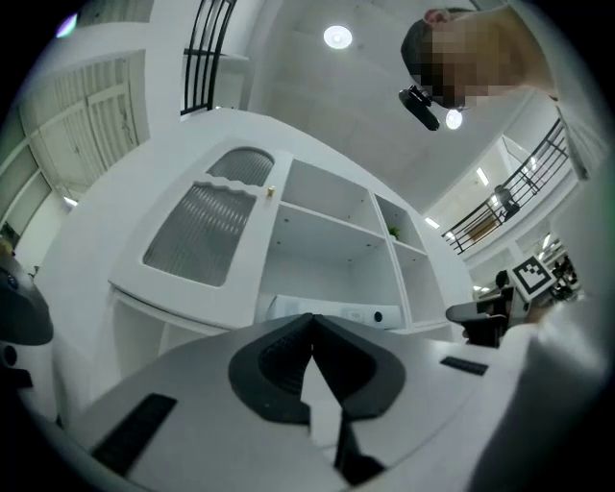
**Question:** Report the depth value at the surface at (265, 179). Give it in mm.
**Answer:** 416 millimetres, roughly.

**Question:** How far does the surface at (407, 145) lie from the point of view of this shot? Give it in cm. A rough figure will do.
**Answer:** About 237 centimetres from the camera.

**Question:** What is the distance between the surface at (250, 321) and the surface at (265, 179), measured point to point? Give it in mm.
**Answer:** Estimated: 389 millimetres.

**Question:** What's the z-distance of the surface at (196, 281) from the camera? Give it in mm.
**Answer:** It's 210 millimetres away.

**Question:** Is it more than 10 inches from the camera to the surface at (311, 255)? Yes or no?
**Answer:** Yes.

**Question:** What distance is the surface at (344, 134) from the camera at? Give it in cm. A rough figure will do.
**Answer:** 250 centimetres, roughly.

